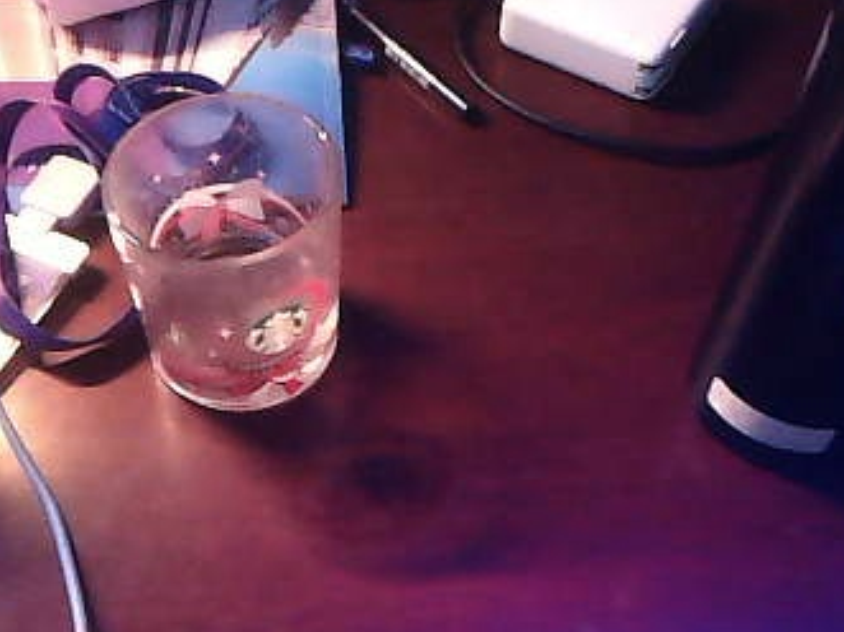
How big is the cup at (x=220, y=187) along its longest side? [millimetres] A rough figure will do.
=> 113 mm.
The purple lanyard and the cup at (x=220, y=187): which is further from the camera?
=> The purple lanyard.
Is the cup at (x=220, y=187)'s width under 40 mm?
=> No.
